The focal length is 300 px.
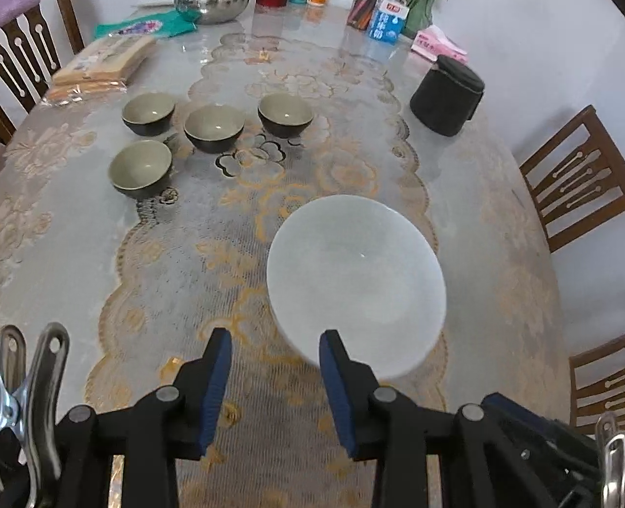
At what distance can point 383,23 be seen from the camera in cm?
50.8

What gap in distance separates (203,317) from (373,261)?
5.43 inches

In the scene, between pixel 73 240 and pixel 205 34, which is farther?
pixel 205 34

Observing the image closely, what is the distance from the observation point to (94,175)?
0.780 feet

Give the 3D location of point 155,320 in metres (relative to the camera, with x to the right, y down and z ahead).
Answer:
(-0.118, 0.050, 0.200)

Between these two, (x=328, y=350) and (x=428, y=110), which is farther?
(x=428, y=110)

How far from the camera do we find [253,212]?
10.33 inches

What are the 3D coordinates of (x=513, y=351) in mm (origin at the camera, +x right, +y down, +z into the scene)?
(233, 107, 271)

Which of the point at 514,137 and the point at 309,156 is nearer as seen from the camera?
the point at 309,156

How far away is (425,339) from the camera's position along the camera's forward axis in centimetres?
18.2

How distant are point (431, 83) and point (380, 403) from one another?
17.17 inches

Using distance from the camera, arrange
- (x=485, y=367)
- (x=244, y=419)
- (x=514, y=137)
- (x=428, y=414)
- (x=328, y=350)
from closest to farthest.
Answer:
(x=428, y=414)
(x=328, y=350)
(x=244, y=419)
(x=485, y=367)
(x=514, y=137)

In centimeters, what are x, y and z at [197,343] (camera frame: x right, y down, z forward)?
(-8.4, 6.6, 20.1)

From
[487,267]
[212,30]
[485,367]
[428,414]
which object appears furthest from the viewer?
[212,30]

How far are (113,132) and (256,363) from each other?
29.6cm

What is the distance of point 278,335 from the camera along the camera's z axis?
0.220 m

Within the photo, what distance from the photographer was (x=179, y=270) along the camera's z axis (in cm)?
22.2

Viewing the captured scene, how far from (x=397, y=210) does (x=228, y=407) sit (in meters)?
0.246

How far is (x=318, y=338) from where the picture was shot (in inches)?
6.73

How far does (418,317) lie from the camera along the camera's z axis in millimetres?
199

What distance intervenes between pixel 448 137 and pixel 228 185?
0.351 m

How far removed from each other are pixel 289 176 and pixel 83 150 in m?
0.239

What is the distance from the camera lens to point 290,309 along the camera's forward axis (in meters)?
0.172
